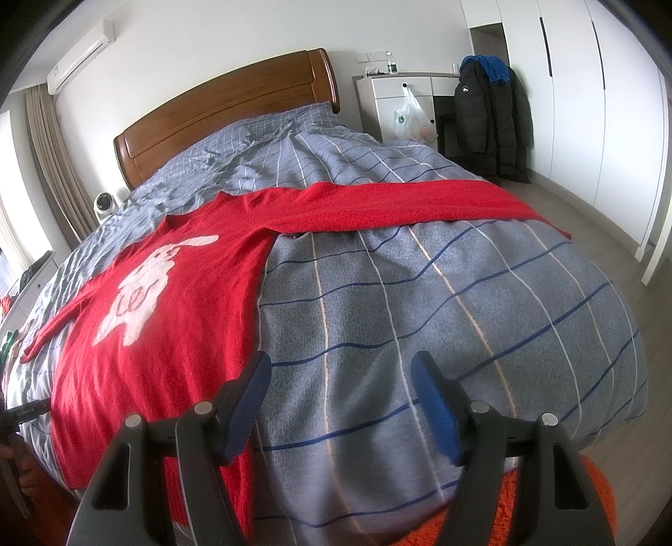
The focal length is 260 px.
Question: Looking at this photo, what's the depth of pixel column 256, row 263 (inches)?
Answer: The camera is 9.2 in from pixel column 256, row 263.

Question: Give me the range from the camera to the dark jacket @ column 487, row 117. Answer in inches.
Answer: 44.2 in or so.

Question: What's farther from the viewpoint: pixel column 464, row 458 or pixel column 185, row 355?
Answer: Pixel column 185, row 355 is the more distant one.

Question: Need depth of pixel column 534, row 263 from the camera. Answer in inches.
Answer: Roughly 6.4 in.

